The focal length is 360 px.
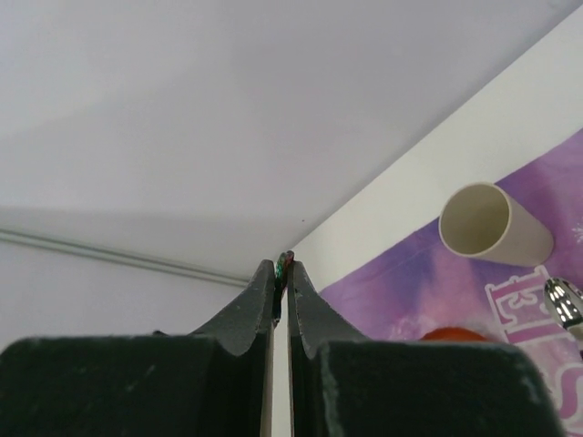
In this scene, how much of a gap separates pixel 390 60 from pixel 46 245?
2.830 ft

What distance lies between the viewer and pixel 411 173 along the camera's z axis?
2.222ft

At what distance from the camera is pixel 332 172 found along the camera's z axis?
0.750m

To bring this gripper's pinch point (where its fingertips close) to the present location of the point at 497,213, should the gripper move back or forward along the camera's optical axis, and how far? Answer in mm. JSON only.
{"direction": "forward", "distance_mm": 298}

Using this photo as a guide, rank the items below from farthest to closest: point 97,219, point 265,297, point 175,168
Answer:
1. point 97,219
2. point 175,168
3. point 265,297

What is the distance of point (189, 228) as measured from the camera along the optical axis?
2.876ft

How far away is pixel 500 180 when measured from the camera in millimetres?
519

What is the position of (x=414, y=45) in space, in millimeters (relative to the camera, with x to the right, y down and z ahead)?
(186, -266, 533)

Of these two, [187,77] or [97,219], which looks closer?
[187,77]

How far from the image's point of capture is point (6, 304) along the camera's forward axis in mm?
757

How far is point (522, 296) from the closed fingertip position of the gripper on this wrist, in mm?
427

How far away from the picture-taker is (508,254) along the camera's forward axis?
0.399 metres

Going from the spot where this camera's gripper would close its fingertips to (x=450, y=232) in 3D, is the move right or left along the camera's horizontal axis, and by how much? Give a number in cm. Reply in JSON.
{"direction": "right", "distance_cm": 19.9}

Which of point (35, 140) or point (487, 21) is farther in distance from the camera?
point (35, 140)

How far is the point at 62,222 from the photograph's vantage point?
81.6 cm

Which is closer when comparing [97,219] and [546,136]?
[546,136]

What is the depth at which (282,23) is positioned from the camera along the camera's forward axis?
49.1 cm

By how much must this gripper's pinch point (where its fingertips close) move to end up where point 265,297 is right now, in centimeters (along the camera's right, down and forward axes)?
(-0.4, 0.2, -4.4)

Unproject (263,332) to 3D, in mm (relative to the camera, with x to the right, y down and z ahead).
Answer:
(-6, 25, 80)

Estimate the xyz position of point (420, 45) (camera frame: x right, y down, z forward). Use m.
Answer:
(0.195, -0.266, 0.533)

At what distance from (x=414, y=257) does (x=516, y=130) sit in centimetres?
24.8

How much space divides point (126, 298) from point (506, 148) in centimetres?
88.3

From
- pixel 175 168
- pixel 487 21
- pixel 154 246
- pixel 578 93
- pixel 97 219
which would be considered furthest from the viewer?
pixel 154 246

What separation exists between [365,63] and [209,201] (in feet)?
1.432

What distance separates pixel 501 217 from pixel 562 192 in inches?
3.15

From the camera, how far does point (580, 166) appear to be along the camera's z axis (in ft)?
1.428

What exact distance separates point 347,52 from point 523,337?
1.494 feet
